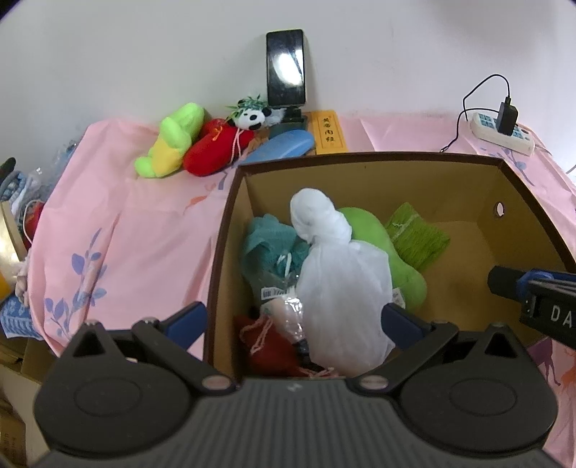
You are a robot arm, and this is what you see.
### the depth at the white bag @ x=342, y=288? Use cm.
18 cm

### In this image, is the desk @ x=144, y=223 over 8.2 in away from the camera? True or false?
true

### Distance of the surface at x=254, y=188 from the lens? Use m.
0.28 m

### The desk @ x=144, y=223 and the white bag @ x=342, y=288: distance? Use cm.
36 cm

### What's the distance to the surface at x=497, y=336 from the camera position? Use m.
0.07 m

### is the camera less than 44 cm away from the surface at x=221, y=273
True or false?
true

